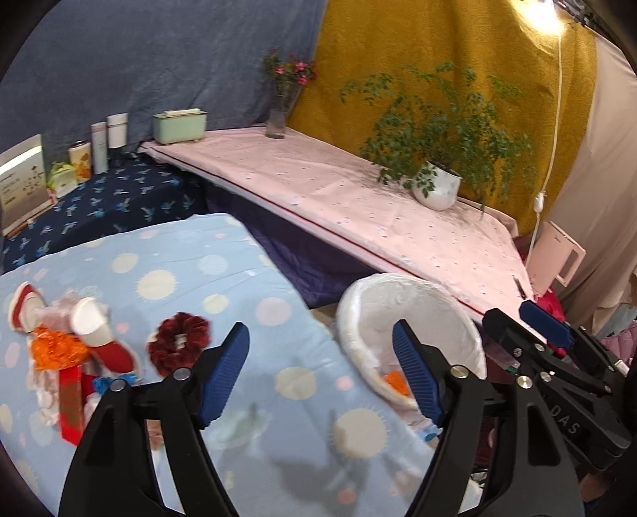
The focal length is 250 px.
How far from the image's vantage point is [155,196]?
1.886 feet

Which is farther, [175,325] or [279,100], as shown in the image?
[279,100]

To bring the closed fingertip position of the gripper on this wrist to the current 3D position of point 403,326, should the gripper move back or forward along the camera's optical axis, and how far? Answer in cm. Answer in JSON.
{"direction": "back", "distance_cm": 2.4}

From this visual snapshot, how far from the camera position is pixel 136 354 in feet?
0.688

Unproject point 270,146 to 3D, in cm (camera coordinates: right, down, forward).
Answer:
(-18.5, -42.8, 86.5)

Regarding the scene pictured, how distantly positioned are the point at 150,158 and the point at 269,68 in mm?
659

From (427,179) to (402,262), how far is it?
15.28 inches

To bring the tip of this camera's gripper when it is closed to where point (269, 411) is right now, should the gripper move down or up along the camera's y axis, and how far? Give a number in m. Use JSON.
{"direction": "down", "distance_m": 0.123}

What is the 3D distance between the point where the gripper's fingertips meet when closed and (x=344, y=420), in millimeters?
168

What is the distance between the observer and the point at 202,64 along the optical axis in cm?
67.0

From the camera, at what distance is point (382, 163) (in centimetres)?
67.6

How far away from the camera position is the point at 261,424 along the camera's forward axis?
0.652 ft

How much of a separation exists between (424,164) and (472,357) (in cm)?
59.7

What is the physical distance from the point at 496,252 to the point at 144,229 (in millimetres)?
912

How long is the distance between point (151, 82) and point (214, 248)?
0.789m

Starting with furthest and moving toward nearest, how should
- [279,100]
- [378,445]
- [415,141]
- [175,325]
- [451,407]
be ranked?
[279,100]
[415,141]
[175,325]
[378,445]
[451,407]

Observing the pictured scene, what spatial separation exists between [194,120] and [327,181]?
0.545m

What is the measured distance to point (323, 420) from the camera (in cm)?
21.5

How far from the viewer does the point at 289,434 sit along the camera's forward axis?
0.196 meters

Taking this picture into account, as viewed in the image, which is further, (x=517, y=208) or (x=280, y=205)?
(x=517, y=208)

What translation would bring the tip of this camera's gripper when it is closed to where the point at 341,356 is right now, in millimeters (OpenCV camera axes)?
(28, 88, 154)

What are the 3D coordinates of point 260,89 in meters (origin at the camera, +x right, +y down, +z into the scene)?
(-0.287, -0.824, 0.965)

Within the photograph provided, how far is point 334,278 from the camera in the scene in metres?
0.726

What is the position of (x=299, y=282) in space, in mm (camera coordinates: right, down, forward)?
(-63, 80, 792)

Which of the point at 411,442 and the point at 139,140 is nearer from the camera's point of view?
the point at 411,442

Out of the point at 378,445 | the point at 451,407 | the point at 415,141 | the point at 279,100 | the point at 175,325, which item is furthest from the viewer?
the point at 279,100

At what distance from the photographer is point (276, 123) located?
0.993 meters
